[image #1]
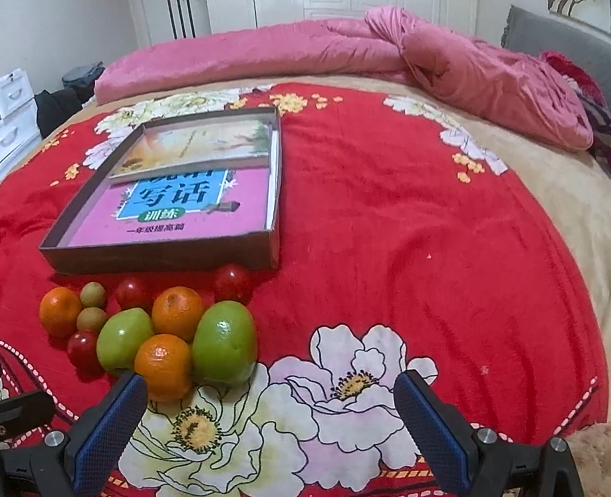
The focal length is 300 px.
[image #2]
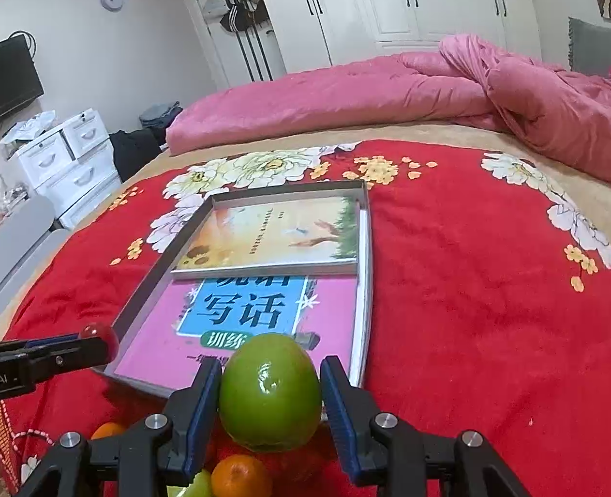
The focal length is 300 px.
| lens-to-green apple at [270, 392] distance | 3.7 in. |
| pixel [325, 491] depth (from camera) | 5.2 in. |
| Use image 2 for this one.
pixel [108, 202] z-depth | 25.0 in. |
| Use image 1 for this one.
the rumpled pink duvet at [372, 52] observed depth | 26.5 in. |
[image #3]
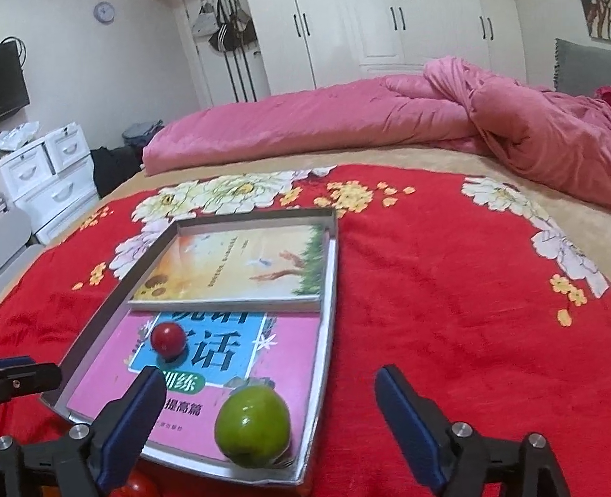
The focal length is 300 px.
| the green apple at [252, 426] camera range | 5.0 in. |
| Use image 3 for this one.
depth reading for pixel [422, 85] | 33.5 in. |
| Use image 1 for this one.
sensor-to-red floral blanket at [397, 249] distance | 9.0 in. |
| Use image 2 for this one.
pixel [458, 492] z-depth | 1.9 in. |
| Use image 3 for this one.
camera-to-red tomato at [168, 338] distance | 8.2 in. |
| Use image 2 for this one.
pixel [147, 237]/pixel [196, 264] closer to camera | Pixel [196, 264]. |
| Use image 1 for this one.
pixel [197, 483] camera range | 4.8 in. |
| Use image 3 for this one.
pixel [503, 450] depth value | 2.1 in. |
